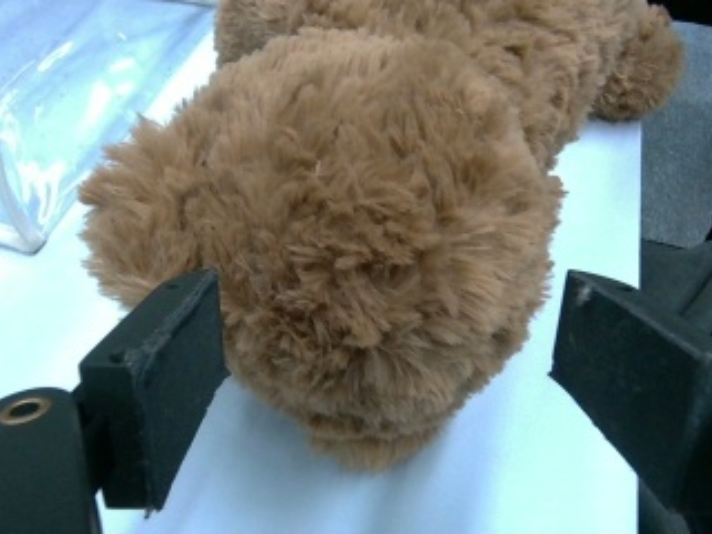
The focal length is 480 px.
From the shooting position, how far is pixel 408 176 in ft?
0.378

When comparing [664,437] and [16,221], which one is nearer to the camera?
[664,437]

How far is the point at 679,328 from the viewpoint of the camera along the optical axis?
7.3 cm

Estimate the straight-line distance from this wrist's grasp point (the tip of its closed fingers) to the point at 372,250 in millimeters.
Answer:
12

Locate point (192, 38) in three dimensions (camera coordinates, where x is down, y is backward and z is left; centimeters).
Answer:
(-16.7, -35.0, 12.0)

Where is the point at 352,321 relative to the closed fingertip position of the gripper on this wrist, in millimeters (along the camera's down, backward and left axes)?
(6, -3, 8)

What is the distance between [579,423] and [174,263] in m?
0.170

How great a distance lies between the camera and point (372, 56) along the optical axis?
0.383 ft

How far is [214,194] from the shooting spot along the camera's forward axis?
0.124m

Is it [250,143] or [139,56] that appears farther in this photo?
[139,56]

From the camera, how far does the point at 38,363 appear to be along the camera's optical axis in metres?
0.214

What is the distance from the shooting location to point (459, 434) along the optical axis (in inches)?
7.73

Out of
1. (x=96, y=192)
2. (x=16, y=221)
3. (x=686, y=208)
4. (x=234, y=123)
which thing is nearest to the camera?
(x=234, y=123)

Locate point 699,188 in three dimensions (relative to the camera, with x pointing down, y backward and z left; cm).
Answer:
(-19.5, -119.9, -84.9)

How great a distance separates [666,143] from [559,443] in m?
1.387

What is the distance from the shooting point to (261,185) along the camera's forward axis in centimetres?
11.9

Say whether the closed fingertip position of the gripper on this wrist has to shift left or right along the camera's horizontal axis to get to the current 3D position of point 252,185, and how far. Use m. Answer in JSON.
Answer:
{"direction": "left", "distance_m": 0.033}

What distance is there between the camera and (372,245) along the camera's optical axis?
0.113m

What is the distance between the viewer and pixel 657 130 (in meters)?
1.323

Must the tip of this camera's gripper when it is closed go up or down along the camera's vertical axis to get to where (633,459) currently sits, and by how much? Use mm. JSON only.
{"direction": "down", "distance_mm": 24}

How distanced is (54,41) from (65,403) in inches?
15.33

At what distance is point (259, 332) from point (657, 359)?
0.276 ft

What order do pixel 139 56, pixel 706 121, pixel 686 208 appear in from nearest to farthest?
pixel 139 56 → pixel 686 208 → pixel 706 121

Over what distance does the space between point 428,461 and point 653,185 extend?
4.181 feet

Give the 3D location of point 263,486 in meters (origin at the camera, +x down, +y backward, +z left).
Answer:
(0.085, -0.187, 0.036)

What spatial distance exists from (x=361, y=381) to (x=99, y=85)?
0.305m

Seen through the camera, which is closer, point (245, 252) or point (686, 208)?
point (245, 252)
